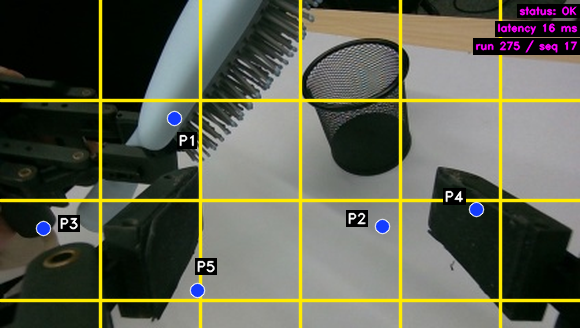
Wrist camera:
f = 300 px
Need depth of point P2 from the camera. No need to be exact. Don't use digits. Twenty-six centimetres
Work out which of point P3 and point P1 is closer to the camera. Point P1
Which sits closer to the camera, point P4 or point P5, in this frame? Point P4
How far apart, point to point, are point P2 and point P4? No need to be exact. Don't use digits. Nineteen centimetres
